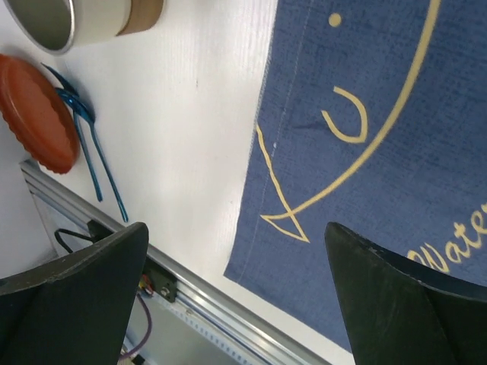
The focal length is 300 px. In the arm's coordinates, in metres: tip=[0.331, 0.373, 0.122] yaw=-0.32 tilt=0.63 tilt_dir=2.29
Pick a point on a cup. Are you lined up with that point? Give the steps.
Cup: at (56, 24)
Going straight down, the gripper lands at: (307, 152)
Error right in the picture ≈ -0.167 m
Error up in the picture ≈ 0.079 m
Picture right, in the arm's axes = (cos(yaw), sin(yaw)) = (cos(-0.32), sin(-0.32)) = (0.949, -0.315)
Picture up, in the arm's axes = (-sin(yaw), cos(yaw)) = (0.315, 0.949)
Move = error right × picture right + error up × picture up = -0.167 × (0.949, -0.315) + 0.079 × (0.315, 0.949) = (-0.134, 0.128) m
Goal = tip + move = (0.331, 0.373) + (-0.134, 0.128) = (0.197, 0.501) m
Length of the move = √((-0.134)² + 0.128²) = 0.185 m
Lined up (within 0.02 m)? 0.185 ≥ 0.02, so no
